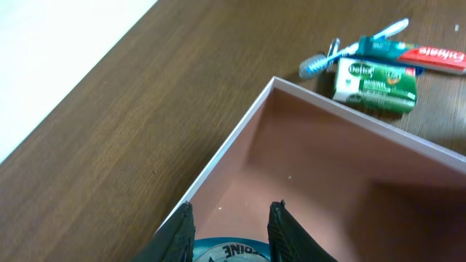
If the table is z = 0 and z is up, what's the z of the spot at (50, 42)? approximately 2.7 inches
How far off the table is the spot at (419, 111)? approximately 0.0 inches
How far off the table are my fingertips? approximately 6.3 inches
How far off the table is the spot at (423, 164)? approximately 2.7 inches
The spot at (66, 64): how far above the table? approximately 1.3 inches
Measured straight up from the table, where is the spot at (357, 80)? approximately 1.2 inches
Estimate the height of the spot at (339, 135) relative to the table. approximately 2.5 inches
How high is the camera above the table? approximately 10.2 inches
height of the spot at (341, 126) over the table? approximately 3.0 inches
